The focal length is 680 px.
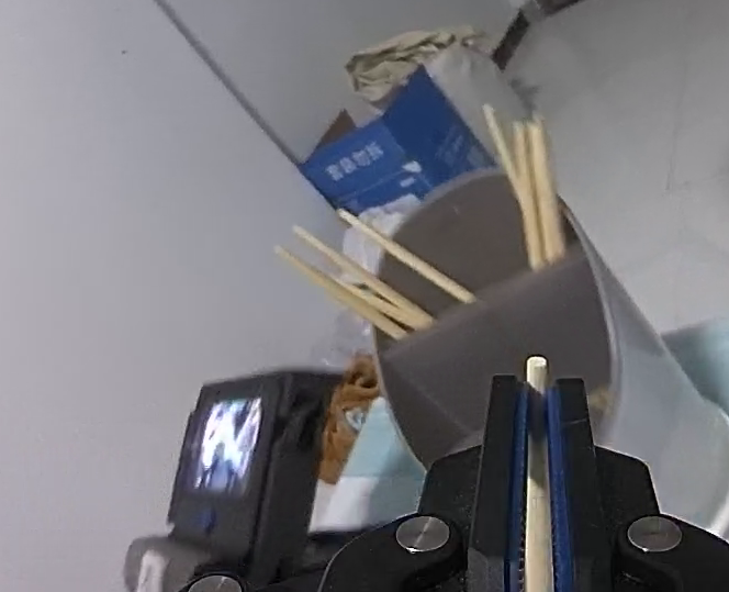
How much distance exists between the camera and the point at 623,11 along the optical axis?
193.0cm

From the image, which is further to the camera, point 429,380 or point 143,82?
point 143,82

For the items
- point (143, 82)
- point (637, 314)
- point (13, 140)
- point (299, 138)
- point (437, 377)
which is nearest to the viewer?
point (637, 314)

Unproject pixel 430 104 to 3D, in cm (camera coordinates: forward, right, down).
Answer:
(145.0, 13.9, -41.9)

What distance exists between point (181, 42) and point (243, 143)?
0.264 m

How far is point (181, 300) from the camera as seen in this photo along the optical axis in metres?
1.283

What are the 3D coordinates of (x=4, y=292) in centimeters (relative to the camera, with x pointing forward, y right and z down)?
(105.2, -62.6, 1.1)

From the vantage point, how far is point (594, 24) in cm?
202.3

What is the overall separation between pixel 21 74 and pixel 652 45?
153.9 cm

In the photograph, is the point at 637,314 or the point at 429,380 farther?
the point at 429,380

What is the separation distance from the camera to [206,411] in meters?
0.326

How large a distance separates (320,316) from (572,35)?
131.4cm

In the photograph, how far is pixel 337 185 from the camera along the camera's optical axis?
1.516 metres

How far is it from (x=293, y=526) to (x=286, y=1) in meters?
1.584

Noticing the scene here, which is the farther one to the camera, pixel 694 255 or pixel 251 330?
pixel 251 330

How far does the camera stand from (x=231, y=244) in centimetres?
138.2

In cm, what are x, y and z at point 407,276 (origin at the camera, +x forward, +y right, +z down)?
(30.1, 1.9, -0.9)

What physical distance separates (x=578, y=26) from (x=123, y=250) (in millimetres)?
1680

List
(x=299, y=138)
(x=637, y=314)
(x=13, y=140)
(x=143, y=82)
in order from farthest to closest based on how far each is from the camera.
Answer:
(x=299, y=138) > (x=143, y=82) > (x=13, y=140) > (x=637, y=314)

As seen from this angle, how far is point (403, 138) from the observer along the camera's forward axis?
4.501ft

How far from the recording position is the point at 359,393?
122.4 cm

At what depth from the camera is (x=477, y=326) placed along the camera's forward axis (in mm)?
272

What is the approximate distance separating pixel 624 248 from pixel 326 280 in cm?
96.7
